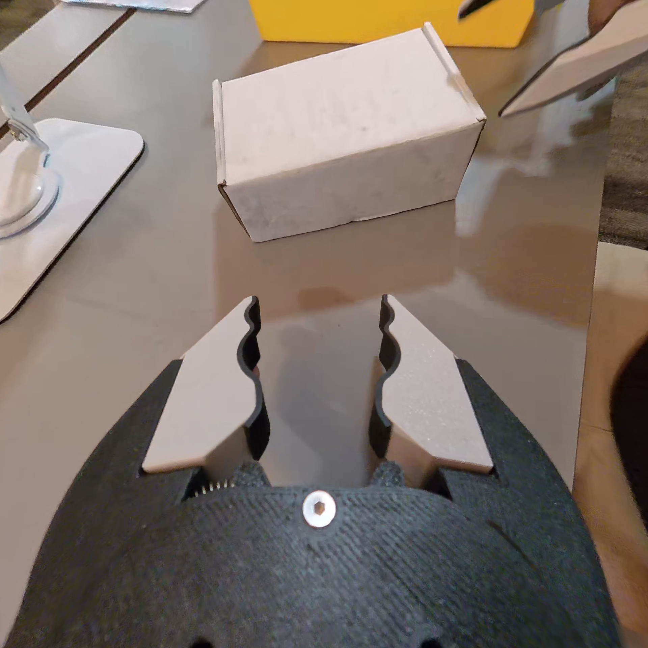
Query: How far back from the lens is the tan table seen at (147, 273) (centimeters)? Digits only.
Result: 21.0
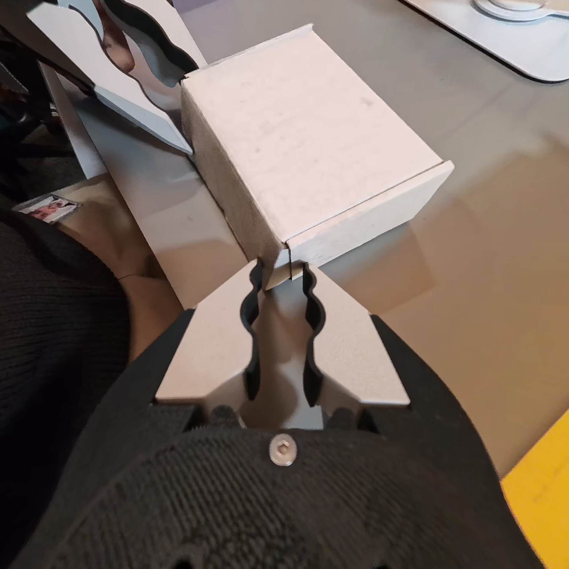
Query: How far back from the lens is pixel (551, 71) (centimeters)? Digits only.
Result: 22.8
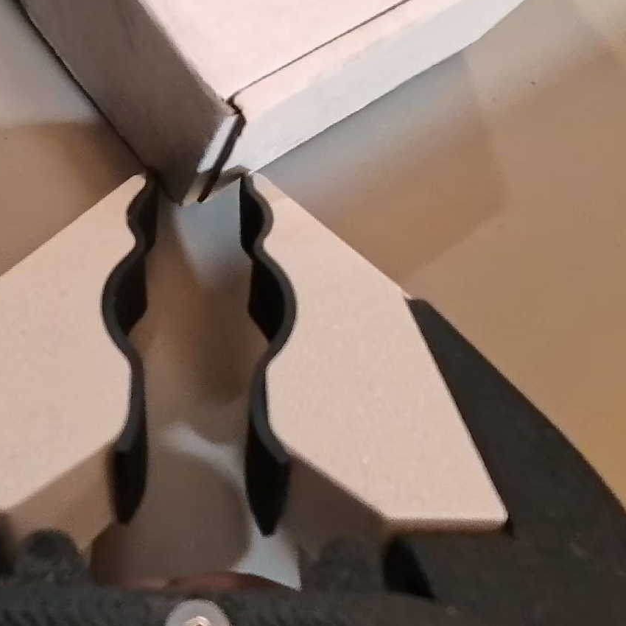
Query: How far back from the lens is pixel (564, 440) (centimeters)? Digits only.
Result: 8.2
